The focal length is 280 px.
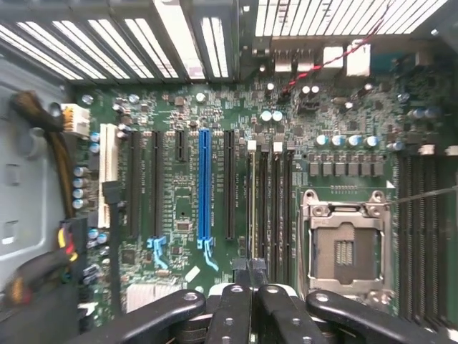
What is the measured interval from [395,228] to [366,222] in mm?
27

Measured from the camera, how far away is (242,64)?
9.30 inches

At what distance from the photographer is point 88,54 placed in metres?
0.190

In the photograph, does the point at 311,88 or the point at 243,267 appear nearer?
the point at 243,267

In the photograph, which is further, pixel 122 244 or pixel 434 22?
pixel 122 244

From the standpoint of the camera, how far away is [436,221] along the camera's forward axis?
0.230 meters

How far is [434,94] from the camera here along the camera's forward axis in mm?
234

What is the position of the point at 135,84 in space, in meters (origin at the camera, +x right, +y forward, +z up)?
(-0.082, 0.247, 0.080)

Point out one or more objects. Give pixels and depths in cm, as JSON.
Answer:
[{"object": "green motherboard", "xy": [179, 108], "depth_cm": 24.4}]

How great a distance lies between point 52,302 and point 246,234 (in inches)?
5.88

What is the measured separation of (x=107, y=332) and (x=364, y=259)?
212 mm

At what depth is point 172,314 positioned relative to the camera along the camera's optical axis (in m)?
0.089

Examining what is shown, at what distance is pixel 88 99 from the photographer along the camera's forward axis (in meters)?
0.248

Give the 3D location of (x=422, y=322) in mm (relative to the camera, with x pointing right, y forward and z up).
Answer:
(155, 222, -117)

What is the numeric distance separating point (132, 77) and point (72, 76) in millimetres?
48

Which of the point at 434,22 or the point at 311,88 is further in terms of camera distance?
the point at 311,88

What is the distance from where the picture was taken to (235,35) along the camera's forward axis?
16.8cm

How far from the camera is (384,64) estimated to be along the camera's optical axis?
0.762 feet
